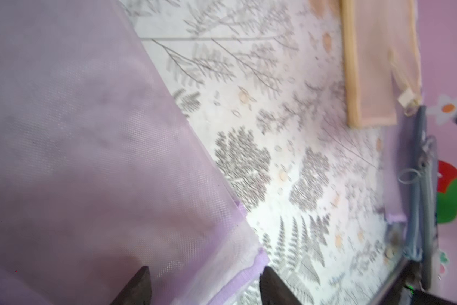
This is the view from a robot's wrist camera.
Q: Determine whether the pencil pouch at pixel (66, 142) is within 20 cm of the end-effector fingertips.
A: yep
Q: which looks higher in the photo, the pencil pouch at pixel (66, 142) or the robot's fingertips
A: the pencil pouch at pixel (66, 142)
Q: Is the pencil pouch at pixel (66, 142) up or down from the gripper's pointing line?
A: up
